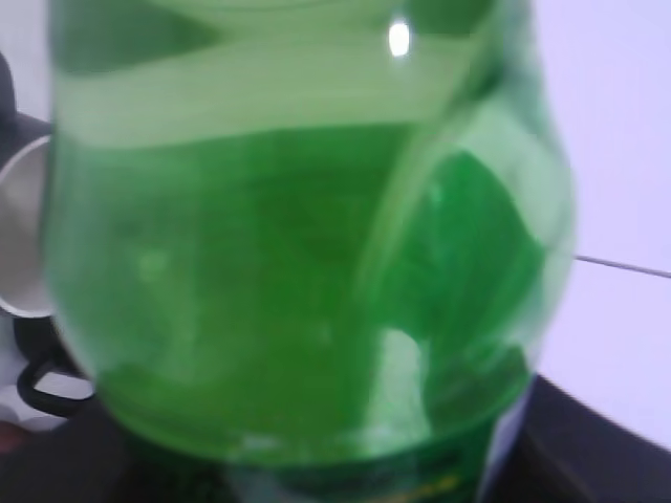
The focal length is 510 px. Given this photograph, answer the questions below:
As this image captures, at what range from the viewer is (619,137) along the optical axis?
1.088 ft

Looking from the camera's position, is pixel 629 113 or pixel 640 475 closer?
pixel 640 475

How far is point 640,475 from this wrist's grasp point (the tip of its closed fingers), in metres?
0.073

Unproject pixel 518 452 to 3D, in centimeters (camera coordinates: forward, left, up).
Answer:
(6.4, -2.2, -2.7)

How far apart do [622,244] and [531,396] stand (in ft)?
0.990

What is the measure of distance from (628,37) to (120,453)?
14.40 inches

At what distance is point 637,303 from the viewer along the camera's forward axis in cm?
33.7

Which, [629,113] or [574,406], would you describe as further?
[629,113]

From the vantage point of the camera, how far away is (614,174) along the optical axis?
33.4cm

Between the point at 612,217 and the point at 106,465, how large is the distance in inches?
13.63

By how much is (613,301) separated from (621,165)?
0.089 metres

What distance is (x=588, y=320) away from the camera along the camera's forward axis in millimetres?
345

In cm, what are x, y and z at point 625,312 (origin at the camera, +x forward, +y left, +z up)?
(33.9, -18.8, -5.3)

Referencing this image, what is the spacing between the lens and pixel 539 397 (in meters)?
0.078

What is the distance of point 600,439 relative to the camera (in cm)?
6.6

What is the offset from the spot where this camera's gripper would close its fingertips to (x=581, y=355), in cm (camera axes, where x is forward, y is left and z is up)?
(22.6, -16.4, -5.7)

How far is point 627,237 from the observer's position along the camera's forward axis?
1.102 feet

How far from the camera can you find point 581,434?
0.223 feet

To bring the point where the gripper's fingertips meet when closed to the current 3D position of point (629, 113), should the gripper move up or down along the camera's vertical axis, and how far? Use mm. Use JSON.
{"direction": "up", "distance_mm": 101}

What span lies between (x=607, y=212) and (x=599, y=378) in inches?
4.37

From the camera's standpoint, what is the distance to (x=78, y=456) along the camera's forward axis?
0.064m

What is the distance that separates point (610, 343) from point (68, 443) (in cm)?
35.2

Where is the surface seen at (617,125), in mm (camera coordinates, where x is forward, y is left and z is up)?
(331, -178, 69)

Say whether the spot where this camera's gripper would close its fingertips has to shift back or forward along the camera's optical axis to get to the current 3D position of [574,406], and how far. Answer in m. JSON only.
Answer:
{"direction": "back", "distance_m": 0.045}

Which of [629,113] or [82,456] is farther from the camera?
[629,113]
